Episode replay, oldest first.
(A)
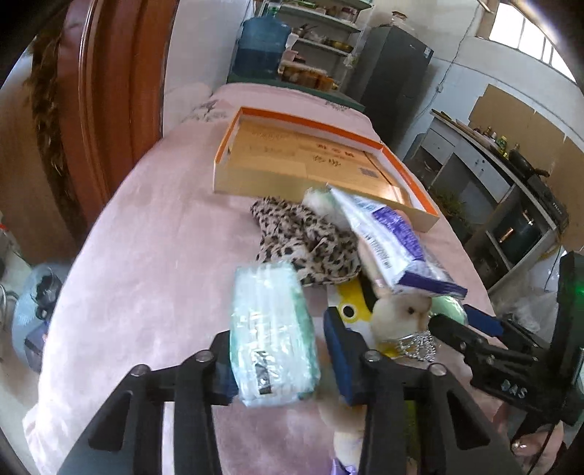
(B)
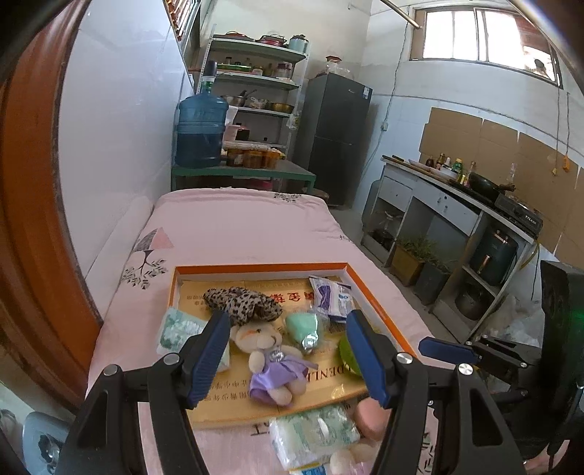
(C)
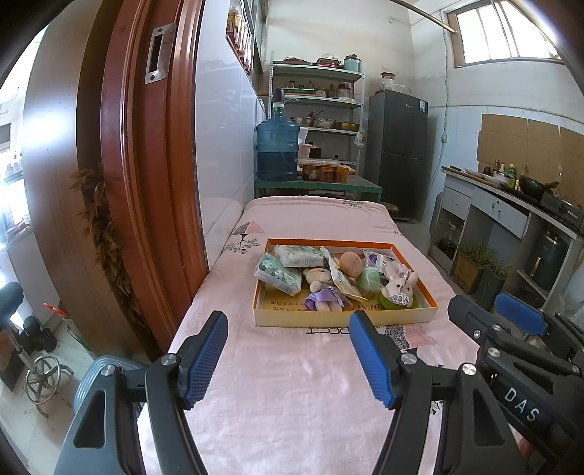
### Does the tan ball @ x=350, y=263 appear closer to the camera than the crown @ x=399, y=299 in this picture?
Nope.

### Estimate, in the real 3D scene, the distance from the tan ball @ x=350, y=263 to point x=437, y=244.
approx 170.1 centimetres

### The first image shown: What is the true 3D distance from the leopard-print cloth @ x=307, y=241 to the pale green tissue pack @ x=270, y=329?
Somewhere around 8.4 centimetres.

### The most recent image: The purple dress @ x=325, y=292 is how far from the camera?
About 33.8 centimetres from the camera.

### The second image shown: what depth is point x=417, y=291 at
The depth is 131.7 centimetres.

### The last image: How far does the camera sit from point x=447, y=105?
Its depth is about 157.3 centimetres.

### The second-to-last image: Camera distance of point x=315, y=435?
Point x=315, y=435 sits about 15.6 centimetres away.

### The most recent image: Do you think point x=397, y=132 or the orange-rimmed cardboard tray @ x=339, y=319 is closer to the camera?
The closer one is the orange-rimmed cardboard tray @ x=339, y=319.

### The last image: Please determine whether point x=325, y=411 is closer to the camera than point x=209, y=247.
Yep.

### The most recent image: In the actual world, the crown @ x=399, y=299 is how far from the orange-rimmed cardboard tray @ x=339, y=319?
I'd say 9.7 centimetres.

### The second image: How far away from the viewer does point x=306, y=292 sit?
36.6 centimetres or so.

